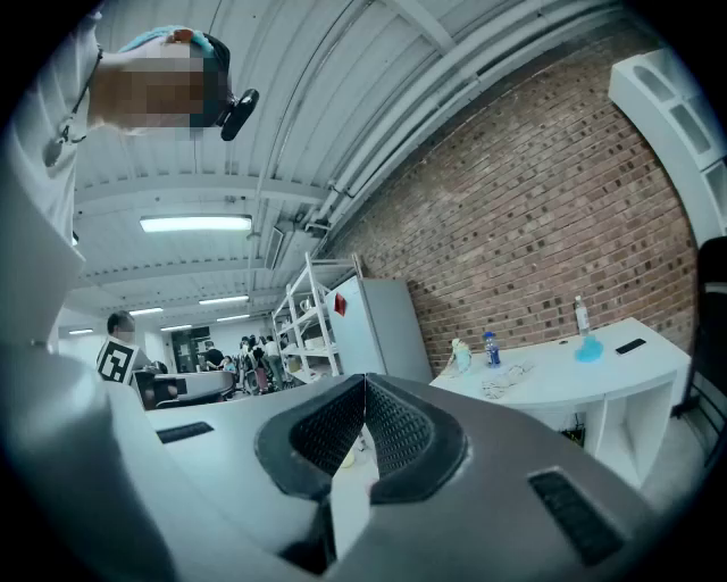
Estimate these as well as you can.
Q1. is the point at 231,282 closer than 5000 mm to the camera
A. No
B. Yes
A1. B.

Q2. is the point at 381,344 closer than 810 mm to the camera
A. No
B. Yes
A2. A.

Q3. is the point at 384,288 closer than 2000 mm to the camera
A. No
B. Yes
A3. B.

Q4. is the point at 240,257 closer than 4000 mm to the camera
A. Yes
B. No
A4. A.

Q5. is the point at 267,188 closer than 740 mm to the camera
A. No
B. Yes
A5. A.

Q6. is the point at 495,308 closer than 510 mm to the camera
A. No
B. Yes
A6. A.

